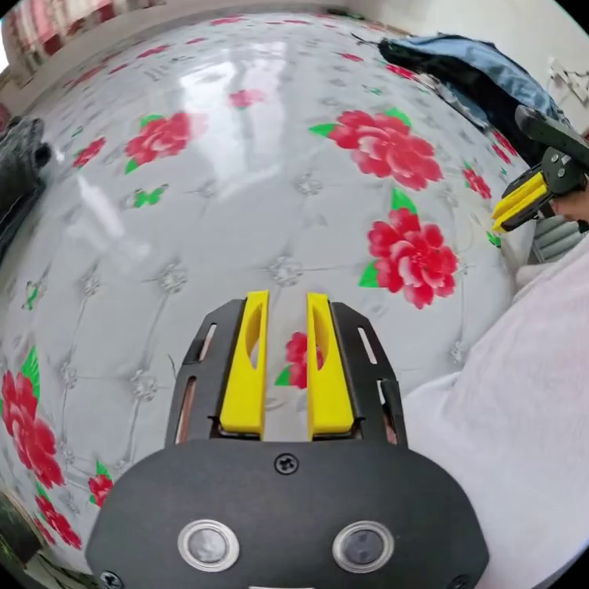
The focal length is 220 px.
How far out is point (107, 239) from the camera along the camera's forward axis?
193mm

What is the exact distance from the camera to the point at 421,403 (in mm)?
180

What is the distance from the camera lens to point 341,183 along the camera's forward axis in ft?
0.774

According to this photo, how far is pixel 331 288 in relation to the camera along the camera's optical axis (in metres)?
0.204

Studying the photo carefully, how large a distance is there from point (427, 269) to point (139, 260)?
31.1 centimetres

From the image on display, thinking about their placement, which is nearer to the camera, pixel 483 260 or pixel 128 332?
pixel 128 332

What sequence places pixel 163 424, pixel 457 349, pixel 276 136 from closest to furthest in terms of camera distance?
pixel 163 424 → pixel 457 349 → pixel 276 136

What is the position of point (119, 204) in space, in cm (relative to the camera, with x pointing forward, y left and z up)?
(20.6, 21.7, 11.2)

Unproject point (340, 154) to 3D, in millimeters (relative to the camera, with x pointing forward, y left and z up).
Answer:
(249, -60, 182)

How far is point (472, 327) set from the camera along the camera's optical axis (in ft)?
0.671

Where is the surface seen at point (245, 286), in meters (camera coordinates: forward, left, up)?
(0.196, 0.044, 0.008)

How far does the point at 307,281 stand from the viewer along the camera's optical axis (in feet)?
0.667

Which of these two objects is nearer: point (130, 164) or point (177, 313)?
point (177, 313)

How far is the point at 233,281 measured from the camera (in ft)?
0.646

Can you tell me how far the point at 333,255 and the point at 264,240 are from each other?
7.0 cm

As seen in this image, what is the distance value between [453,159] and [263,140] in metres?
0.327

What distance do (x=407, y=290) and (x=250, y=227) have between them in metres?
0.174

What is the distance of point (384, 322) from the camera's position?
7.85 inches

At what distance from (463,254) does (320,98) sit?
1.109 ft

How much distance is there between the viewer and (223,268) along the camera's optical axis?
0.199m

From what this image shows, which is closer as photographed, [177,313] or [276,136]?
[177,313]

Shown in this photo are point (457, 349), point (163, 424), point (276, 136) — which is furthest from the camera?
point (276, 136)

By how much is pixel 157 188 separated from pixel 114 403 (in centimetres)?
24.4
